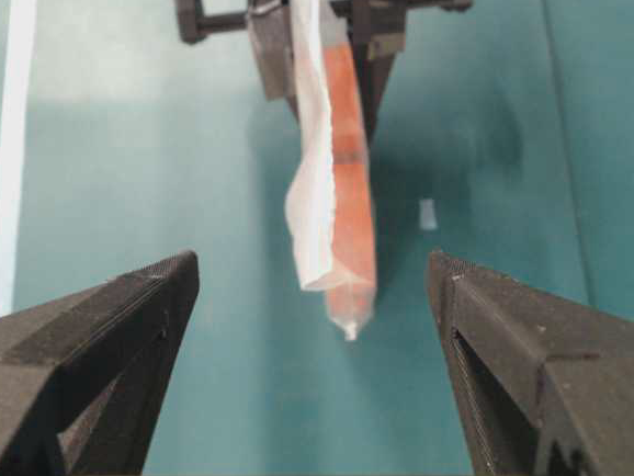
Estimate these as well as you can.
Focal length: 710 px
The depth of the small white tape scrap @ (430, 213) is 42.4 cm.
Along the camera's viewing axis, pixel (90, 246) is 43.3 cm out.
The range from the camera to pixel (431, 460) is 38.4 cm.
The distance from the camera to pixel (0, 387) is 8.0 cm.
